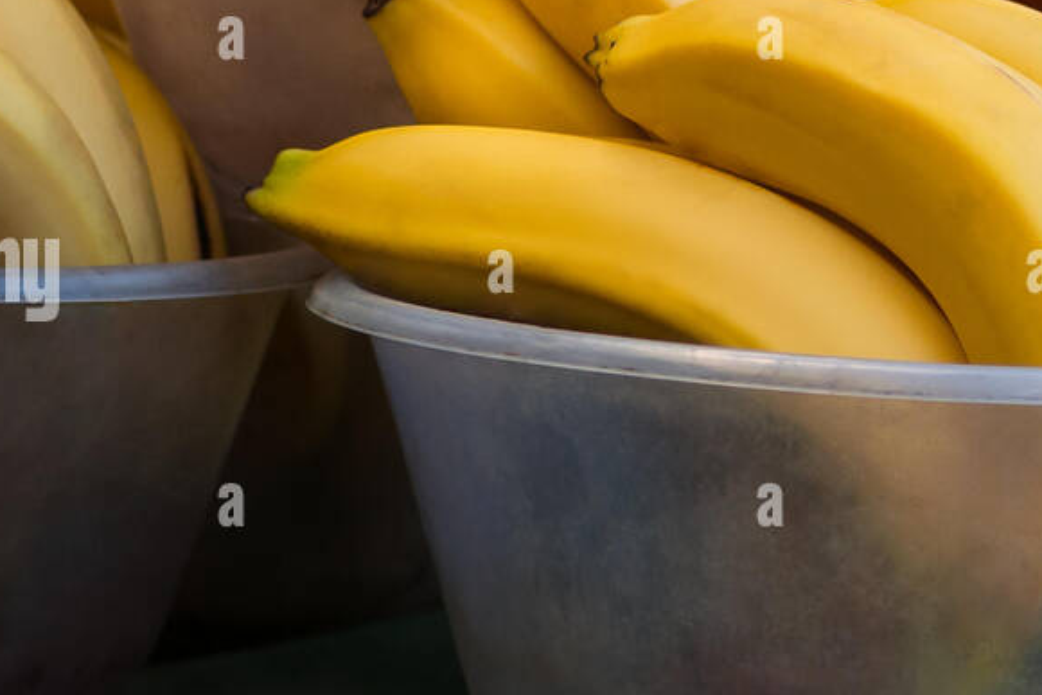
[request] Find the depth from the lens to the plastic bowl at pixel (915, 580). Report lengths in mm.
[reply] About 854 mm.
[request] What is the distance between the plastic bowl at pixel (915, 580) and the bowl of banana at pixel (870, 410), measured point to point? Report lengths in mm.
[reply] About 35 mm.
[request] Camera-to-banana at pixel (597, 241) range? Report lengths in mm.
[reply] About 867 mm.
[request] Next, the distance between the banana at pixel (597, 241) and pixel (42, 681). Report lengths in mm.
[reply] About 164 mm.
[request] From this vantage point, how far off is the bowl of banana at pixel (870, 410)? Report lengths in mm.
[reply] About 846 mm.
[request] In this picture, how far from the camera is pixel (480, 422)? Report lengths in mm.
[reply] About 881 mm.
